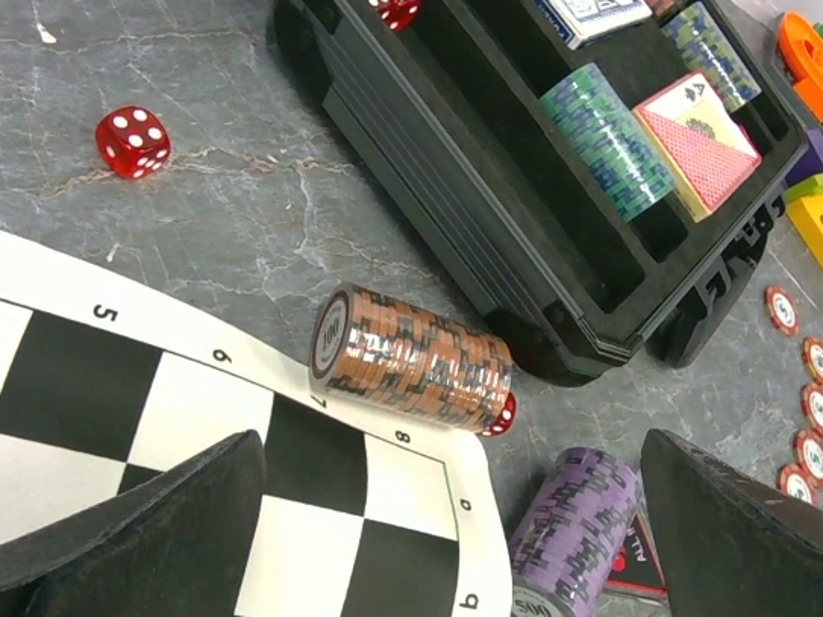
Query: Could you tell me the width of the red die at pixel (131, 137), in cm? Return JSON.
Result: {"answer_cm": 2.3}
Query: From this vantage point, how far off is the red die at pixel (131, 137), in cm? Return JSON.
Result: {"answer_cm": 21.5}
